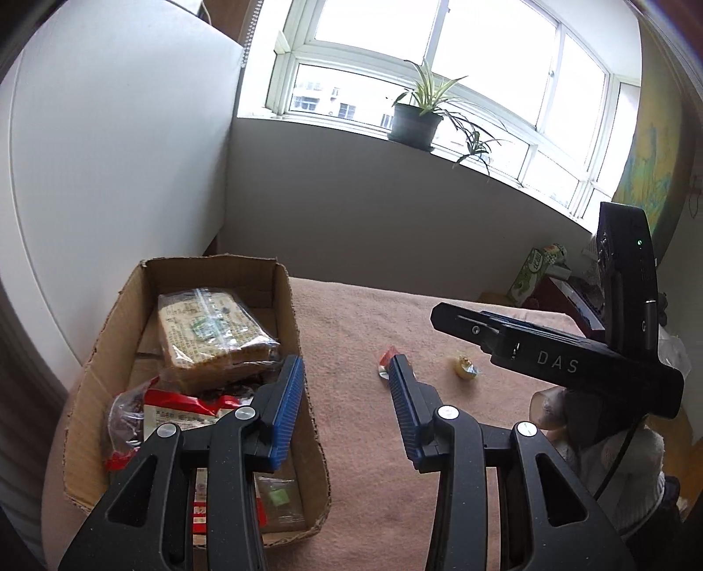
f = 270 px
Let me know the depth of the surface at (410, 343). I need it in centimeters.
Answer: ~31.8 cm.
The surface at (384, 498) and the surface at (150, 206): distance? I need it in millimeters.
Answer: ~455 mm.
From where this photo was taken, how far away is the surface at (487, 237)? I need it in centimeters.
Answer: ~84.4 cm.
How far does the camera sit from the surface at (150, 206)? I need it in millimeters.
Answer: ~310 mm.
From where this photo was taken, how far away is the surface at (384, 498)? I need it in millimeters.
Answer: ~164 mm.
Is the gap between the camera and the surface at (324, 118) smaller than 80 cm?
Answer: No.
